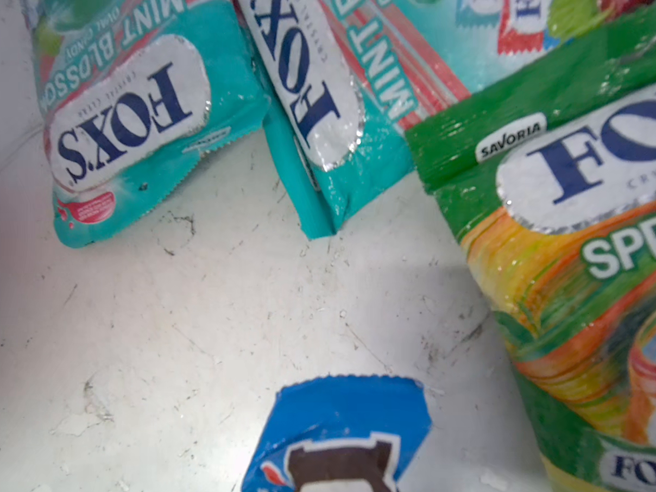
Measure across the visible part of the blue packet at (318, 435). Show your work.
Physical size ≈ 4.2 cm
Edges: (256, 448), (429, 414)
Size in pixels = √((429 - 256)² + (448 - 414)²) = 176 px
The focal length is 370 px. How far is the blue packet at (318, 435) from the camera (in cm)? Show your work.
Depth = focal length × physical size / size in pixels = 370 × 4.2 / 176 = 8.8 cm
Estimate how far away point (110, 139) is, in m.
0.159
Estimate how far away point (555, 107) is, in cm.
11.7
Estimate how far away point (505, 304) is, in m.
0.119
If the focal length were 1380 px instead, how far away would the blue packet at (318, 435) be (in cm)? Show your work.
Depth = focal length × physical size / size in pixels = 1380 × 4.2 / 176 = 32.9 cm
